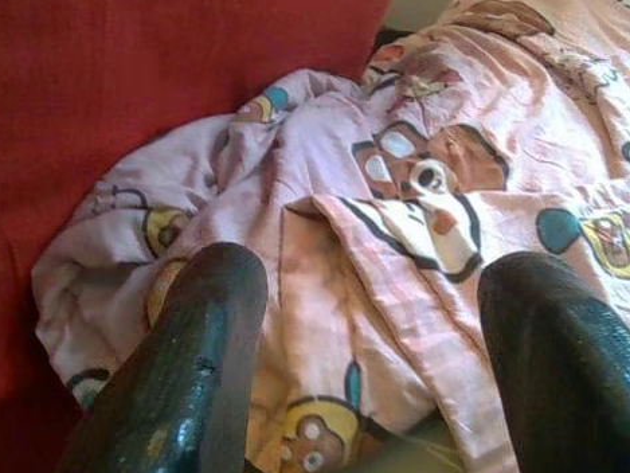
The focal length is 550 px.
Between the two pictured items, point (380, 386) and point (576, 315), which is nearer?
point (576, 315)

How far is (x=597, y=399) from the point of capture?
2.40 inches

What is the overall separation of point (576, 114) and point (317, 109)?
0.342m

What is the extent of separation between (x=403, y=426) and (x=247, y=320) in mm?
321

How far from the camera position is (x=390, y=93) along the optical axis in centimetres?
78.7

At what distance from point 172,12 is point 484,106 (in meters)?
0.424

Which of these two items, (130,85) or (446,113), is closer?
(130,85)

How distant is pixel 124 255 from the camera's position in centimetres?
44.2

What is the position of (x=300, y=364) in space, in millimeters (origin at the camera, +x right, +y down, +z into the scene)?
(-10, 87, 367)

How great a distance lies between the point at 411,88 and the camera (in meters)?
0.768

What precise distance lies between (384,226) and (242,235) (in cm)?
11.1

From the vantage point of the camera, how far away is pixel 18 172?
1.239 ft

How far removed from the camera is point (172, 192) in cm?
47.3

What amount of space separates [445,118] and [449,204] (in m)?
0.229

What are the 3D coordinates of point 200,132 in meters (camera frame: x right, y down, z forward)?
(-0.113, -0.103, 0.548)

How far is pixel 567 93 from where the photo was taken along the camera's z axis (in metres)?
0.733

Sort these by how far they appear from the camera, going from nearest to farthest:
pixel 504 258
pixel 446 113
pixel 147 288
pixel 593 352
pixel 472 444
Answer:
pixel 593 352
pixel 504 258
pixel 472 444
pixel 147 288
pixel 446 113

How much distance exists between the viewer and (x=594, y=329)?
6.7 cm

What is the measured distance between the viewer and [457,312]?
402 mm

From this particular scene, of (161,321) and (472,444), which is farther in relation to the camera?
(472,444)

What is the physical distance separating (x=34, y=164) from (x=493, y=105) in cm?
54.1

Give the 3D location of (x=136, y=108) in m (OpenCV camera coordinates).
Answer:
(-0.150, -0.108, 0.467)

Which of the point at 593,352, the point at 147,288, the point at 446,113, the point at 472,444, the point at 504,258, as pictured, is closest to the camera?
the point at 593,352
